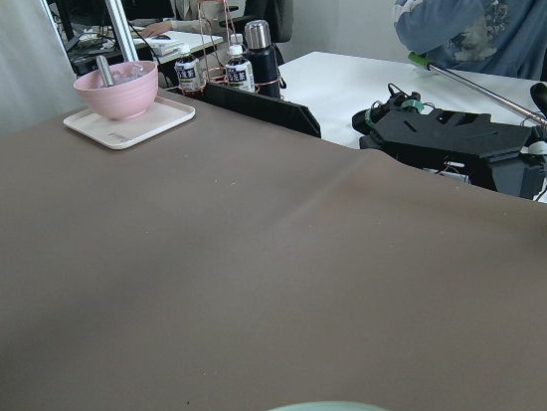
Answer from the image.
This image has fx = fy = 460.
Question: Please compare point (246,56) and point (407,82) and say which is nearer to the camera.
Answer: point (246,56)

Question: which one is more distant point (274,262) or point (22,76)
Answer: point (22,76)

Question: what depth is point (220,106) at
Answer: ~1094 mm

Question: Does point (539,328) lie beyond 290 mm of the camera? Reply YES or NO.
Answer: YES

